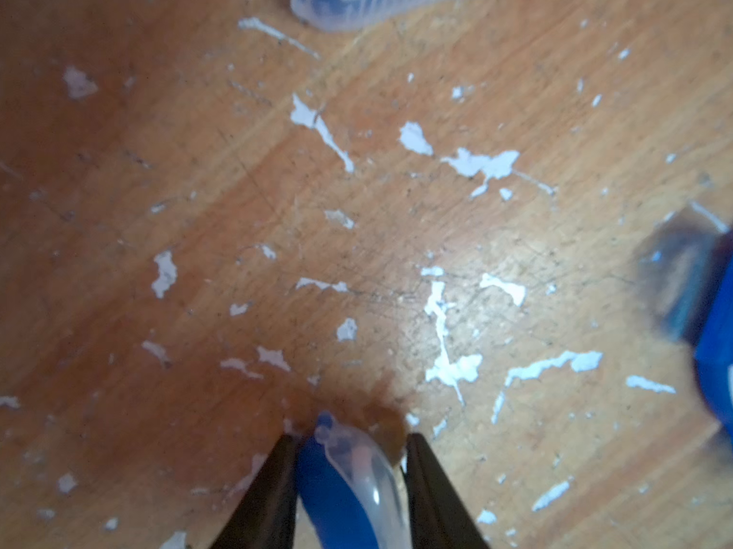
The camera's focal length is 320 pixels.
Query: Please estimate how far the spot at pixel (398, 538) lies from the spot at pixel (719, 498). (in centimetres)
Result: around 12.5cm
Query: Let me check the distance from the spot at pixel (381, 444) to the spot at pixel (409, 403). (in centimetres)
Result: around 1.5cm
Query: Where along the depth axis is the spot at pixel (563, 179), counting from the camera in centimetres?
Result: around 9.1cm
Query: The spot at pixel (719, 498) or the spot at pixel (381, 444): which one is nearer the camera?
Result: the spot at pixel (381, 444)
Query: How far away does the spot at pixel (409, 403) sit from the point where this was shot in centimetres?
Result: around 9.8cm
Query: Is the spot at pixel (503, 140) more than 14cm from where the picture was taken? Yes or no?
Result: no
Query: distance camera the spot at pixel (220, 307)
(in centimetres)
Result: around 8.3cm
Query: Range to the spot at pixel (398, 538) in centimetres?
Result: around 8.9cm
